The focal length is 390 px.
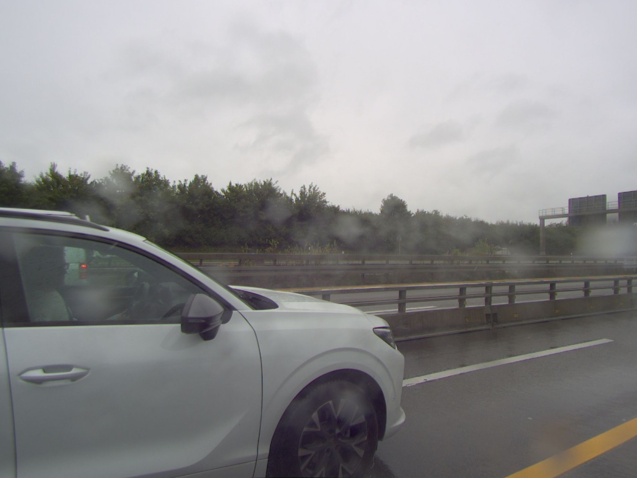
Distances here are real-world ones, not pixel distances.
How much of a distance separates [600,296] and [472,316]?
5294mm

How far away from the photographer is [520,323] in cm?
782

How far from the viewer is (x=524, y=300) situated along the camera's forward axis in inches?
324

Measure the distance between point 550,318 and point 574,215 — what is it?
207ft

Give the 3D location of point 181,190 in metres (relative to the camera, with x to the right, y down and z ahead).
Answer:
(-13.38, -4.55, 37.71)

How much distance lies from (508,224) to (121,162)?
2274 inches

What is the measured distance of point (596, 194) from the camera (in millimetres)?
59639

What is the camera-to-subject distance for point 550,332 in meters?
8.73

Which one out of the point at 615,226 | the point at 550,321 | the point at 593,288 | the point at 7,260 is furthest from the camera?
the point at 615,226

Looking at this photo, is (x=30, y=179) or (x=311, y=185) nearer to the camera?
(x=30, y=179)

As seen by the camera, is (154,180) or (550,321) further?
(154,180)

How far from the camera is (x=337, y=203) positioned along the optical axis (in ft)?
155

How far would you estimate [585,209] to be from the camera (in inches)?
2357

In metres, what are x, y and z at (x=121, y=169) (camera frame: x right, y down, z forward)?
(-17.67, -5.99, 34.27)

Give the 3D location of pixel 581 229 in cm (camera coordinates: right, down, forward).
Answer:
(4825, -168, 7464)

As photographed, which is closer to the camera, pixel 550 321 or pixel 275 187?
pixel 550 321

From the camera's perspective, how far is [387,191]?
176 feet

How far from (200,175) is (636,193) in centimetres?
5765

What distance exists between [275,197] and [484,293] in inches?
1370

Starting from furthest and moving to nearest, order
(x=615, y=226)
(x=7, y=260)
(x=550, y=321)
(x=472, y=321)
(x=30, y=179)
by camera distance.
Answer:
(x=615, y=226)
(x=30, y=179)
(x=550, y=321)
(x=472, y=321)
(x=7, y=260)

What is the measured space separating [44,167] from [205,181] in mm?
13500

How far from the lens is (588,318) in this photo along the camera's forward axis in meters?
9.62

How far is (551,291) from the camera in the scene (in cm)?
880
